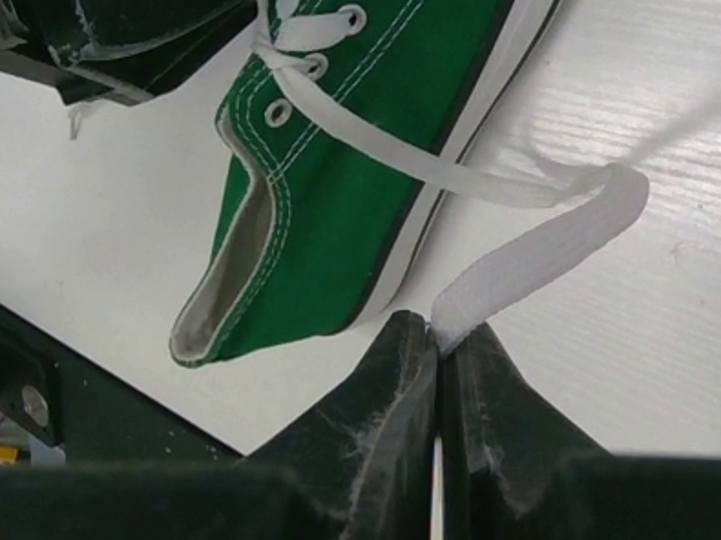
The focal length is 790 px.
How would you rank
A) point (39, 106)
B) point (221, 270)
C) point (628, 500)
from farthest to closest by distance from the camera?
point (39, 106), point (221, 270), point (628, 500)

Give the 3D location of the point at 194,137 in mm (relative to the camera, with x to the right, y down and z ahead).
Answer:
(-75, -62, 372)

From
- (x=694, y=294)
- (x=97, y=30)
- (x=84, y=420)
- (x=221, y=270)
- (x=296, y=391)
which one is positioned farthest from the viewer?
(x=84, y=420)

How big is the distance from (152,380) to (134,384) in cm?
2.2

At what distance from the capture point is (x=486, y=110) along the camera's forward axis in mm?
250

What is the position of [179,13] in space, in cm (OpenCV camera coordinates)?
(-5.4, -7.8, 24.2)

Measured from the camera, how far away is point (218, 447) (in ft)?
1.469

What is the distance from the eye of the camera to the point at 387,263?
0.292m

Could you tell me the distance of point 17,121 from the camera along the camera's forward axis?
47.4 cm

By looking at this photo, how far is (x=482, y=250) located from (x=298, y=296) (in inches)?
2.78

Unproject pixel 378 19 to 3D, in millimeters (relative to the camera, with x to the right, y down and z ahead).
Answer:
(6, -74, 229)

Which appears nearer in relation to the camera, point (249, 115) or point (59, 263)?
point (249, 115)

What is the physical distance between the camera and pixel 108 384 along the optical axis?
502 millimetres

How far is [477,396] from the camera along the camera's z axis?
97mm

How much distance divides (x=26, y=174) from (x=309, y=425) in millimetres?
445

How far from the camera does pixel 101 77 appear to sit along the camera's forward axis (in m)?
0.253

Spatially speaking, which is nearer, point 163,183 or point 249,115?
point 249,115

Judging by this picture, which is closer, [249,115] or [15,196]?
[249,115]

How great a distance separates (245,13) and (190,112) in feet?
0.307

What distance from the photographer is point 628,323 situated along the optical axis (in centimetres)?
25.7

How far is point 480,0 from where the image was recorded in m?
0.224

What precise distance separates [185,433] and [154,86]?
0.240 meters
